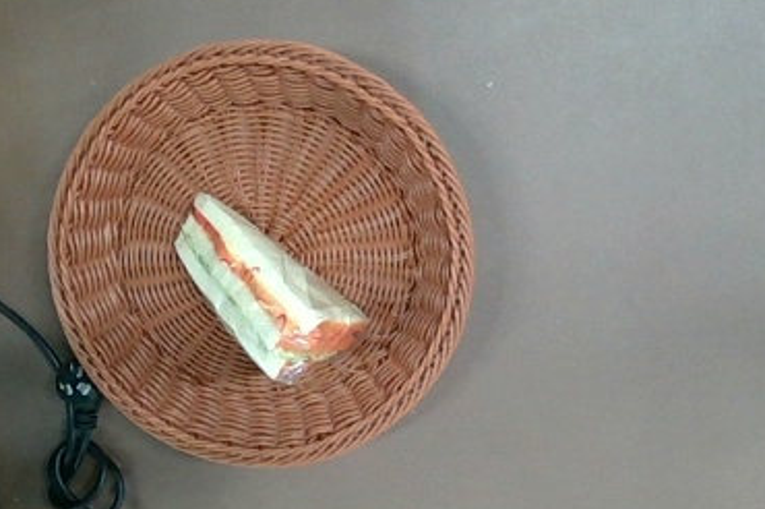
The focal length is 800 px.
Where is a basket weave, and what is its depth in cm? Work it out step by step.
Location: (276, 129)
Edges: (50, 253), (472, 253)
Size in the image = 472 - 50 = 422 px
True size ≈ 28.8 cm
Distance from the camera = focal length * true size / size in the image = 800 * 28.8 / 422 = 54.6 cm
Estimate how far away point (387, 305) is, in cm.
59.2
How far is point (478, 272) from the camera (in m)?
0.598
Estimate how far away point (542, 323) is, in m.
0.605
